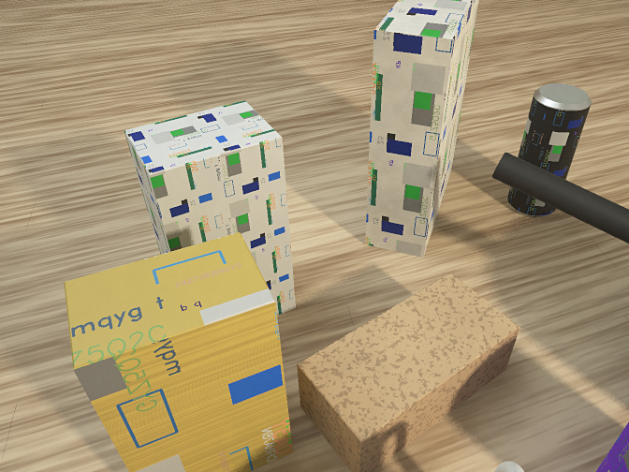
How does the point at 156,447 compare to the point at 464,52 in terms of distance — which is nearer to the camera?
the point at 156,447

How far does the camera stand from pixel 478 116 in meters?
0.743

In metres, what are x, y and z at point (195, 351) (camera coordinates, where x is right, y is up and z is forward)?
(-0.060, -0.059, 0.273)

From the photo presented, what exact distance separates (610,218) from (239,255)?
26.3cm

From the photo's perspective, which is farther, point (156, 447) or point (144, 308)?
point (156, 447)

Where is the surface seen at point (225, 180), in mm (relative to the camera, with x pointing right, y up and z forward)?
(-61, 38, 364)

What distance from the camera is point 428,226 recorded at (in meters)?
0.502

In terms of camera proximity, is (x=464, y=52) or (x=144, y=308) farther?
(x=464, y=52)

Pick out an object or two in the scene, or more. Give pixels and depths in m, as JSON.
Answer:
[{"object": "box", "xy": [404, 371], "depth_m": 0.360}, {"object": "can", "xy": [550, 139], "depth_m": 0.503}]

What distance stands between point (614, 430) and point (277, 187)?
0.304m

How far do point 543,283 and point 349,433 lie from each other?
26.3cm

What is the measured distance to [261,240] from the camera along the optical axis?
0.412 m

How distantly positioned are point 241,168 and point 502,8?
0.955m

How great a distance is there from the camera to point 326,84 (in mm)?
832

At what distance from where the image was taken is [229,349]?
28.3cm

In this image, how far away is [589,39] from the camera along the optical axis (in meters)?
0.956

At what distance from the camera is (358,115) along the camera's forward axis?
0.753 m

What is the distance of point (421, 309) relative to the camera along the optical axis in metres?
0.402
